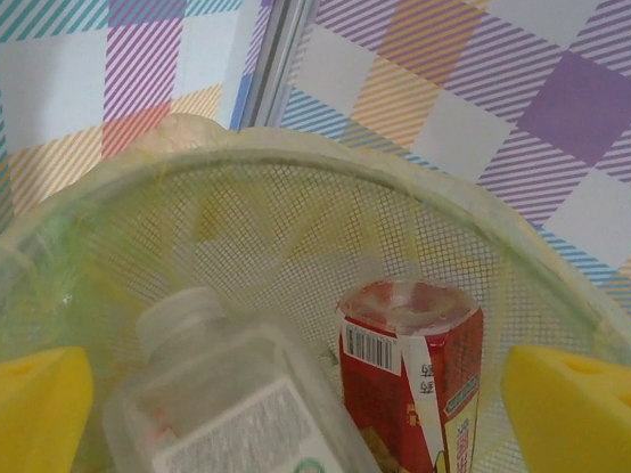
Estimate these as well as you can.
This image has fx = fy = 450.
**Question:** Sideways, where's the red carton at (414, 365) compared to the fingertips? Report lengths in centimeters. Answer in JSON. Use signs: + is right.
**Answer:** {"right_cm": 5.5}

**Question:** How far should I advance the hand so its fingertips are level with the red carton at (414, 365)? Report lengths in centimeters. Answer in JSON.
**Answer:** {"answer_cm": 8.2}

